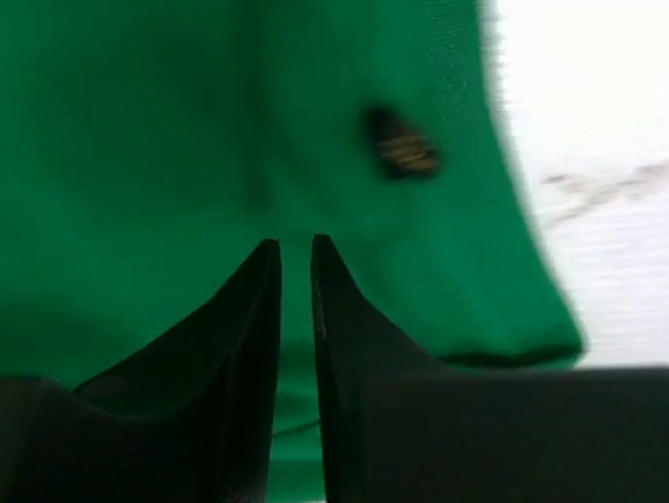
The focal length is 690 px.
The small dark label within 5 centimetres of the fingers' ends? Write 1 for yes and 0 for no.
1
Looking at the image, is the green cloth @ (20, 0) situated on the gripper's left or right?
Left, that's it.
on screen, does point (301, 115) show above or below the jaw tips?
In the photo, point (301, 115) is above the jaw tips.
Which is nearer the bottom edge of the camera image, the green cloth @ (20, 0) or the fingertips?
The fingertips are nearer the bottom of the camera image than the green cloth @ (20, 0).
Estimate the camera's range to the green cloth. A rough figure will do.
Somewhere near 12 centimetres.
